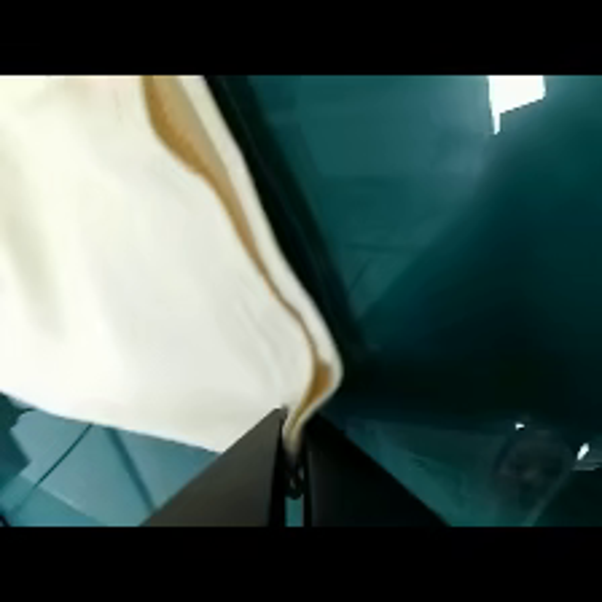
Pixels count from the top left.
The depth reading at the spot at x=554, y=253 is 12.5 cm.
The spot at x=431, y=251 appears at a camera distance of 14.2 cm.
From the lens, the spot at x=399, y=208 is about 14.2 cm away.
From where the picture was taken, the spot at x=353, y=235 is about 15.3 cm away.
